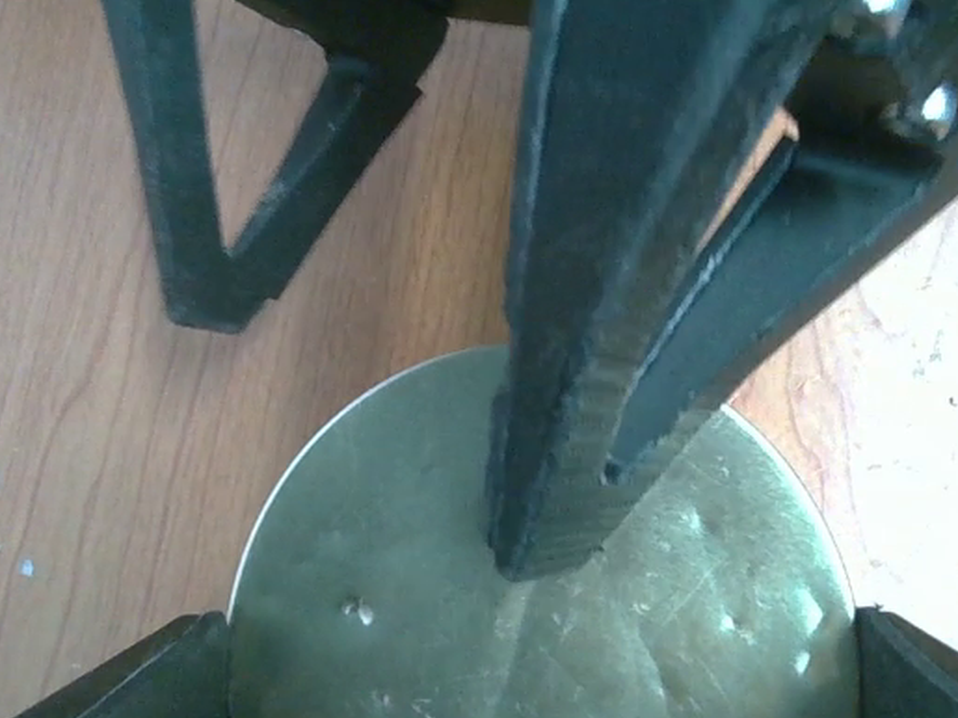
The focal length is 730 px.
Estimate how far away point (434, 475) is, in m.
0.10
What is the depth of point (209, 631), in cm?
9.1
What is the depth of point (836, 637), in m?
0.09
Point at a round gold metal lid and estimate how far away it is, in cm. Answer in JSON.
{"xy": [661, 692], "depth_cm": 9.1}
